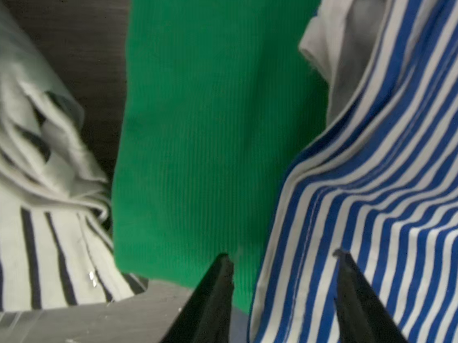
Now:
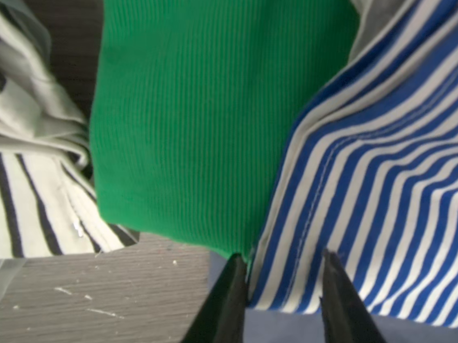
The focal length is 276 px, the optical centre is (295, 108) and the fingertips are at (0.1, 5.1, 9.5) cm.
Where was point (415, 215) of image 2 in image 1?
[395, 251]
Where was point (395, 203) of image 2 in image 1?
[377, 241]
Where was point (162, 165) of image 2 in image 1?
[172, 216]
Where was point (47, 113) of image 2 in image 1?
[79, 176]
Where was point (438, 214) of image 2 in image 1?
[416, 251]
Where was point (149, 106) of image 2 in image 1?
[162, 166]
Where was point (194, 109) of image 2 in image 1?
[200, 168]
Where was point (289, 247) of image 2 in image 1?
[287, 284]
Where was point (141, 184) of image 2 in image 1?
[152, 234]
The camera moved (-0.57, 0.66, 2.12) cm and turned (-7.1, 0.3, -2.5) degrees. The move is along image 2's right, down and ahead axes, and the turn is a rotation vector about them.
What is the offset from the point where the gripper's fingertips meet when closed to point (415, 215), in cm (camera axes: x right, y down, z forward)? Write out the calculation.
In image 1: (395, 251)
Lens distortion: small
Without the rotation = (395, 251) rotated by (7.1, -0.3, 2.5) degrees = (383, 214)
Disparity in x = 383 - 415 = -32 px
Pixels from centre = 383 - 295 = 88 px
Depth = (focal length * move right - pixels from centre * move ahead) / disparity = (276 * (-0.57) - 88 * 2.12) / (-32) = (-157.32 - 186.56) / (-32) = -343.88 / (-32) = 10.7 cm
Right of the camera: about 4.7 cm
Down from the camera: about 3.9 cm
Offset = (right, down, depth) - fingertips = (4.7, 3.9, 10.7) - (0.1, 5.1, 9.5) = (4.6, -1.2, 1.2) cm
Would the fingertips close on that exact spot? no
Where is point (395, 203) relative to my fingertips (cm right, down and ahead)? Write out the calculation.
In image 1: (377, 241)
Lens distortion: small
Without the rotation = (377, 241) rotated by (7.1, -0.3, 2.5) degrees = (367, 204)
Disparity in x = 367 - 395 = -28 px
Pixels from centre = 367 - 295 = 72 px
Depth = (focal length * move right - pixels from centre * move ahead) / disparity = (276 * (-0.57) - 72 * 2.12) / (-28) = (-157.32 - 152.64) / (-28) = -309.96 / (-28) = 11.1 cm
Right of the camera: about 4.0 cm
Down from the camera: about 3.5 cm
Offset = (right, down, depth) - fingertips = (4.0, 3.5, 11.1) - (0.1, 5.1, 9.5) = (3.9, -1.6, 1.6) cm
Would the fingertips close on that exact spot? no
